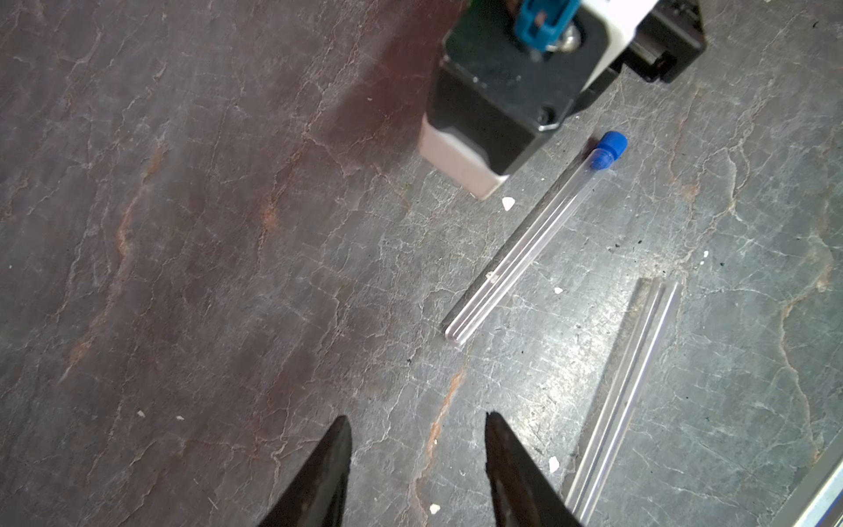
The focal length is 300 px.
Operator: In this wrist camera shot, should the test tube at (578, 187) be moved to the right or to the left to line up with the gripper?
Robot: left
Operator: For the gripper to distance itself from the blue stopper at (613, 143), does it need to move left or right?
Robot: left
